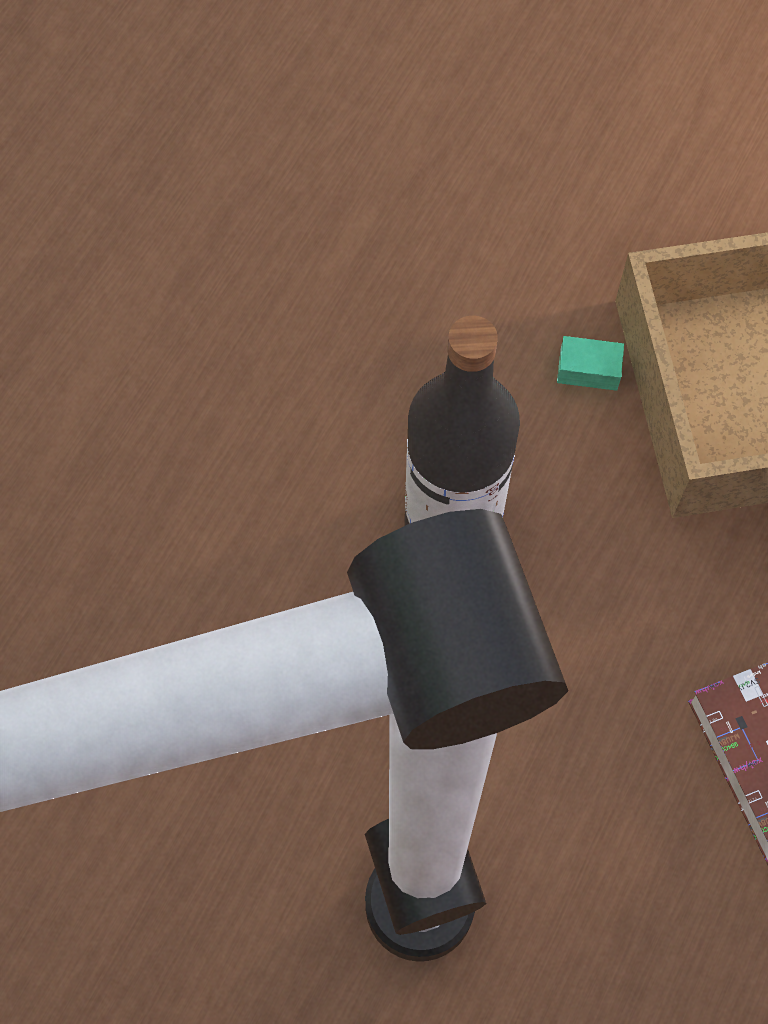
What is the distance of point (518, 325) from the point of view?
1.297 m

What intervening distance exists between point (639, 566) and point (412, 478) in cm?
22.0

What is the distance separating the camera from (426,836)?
0.762 metres

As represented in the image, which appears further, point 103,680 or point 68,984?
point 68,984

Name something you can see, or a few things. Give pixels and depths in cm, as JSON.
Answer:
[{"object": "bottle", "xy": [461, 430], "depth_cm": 101.7}]

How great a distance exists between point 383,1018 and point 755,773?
12.49 inches

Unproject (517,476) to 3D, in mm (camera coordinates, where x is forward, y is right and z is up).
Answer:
(1244, 107, 28)

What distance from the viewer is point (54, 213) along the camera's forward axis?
52.73 inches

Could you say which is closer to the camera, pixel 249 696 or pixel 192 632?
pixel 249 696

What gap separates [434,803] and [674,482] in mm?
573

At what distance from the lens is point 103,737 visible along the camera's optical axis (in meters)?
0.562

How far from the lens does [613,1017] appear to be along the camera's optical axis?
1.085m

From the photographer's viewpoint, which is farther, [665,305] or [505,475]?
[665,305]

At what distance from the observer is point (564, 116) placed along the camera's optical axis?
137.9 cm

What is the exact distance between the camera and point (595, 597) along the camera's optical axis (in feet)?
3.952

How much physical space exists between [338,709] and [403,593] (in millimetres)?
50

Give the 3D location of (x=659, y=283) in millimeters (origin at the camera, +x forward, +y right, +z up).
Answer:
(1269, 225, 186)

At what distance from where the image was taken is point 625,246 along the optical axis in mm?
1327
